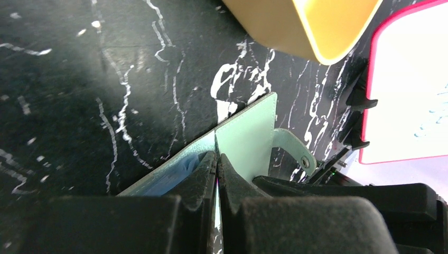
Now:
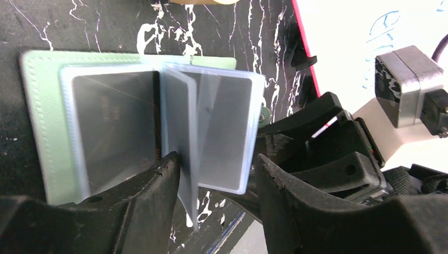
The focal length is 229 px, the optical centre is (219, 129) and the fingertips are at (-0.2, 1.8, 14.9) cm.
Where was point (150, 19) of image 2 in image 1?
[232, 59]
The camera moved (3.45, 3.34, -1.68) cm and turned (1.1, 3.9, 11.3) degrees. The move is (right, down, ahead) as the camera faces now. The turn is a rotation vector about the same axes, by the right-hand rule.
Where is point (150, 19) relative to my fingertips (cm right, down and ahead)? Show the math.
Same point in image 1: (232, 59)
Lens distortion: small
Corrected for the turn = (232, 59) rotated by (-1.1, -3.9, -11.3) degrees = (203, 64)
Shift in x = 203 - 150 = 53 px
Pixels from centre = 203 - 219 = -16 px
Depth = (focal length · move right - pixels from centre · move ahead) / shift = (229 · 3.45 - (-16) · (-1.68)) / 53 = (790.05 - 26.88) / 53 = 763.17 / 53 = 14.4 cm
Right of the camera = (x - centre x) · depth / focal length = (150 - 219) · 14.4 / 229 = -4.3 cm
Down from the camera = (y - centre y) · depth / focal length = (19 - 129) · 14.4 / 229 = -6.9 cm
Offset = (right, down, depth) - fingertips = (-4.3, -6.9, 14.4) - (-0.2, 1.8, 14.9) = (-4.1, -8.7, -0.5) cm
Between the fingers? no
